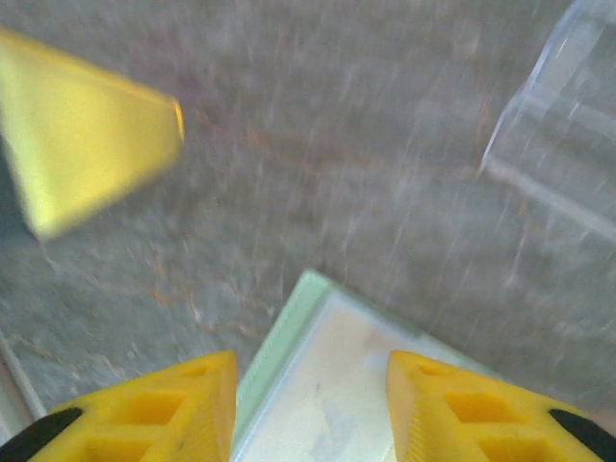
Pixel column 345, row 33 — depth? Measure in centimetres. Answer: Close to 21.9 centimetres.
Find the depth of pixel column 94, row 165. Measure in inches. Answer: It's roughly 3.2 inches from the lens.
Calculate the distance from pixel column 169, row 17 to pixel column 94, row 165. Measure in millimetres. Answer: About 236 millimetres.
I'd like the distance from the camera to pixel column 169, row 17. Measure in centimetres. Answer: 26.5 centimetres from the camera.
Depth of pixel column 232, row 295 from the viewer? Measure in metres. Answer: Around 0.191 metres.
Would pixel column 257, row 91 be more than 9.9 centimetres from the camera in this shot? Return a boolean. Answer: True
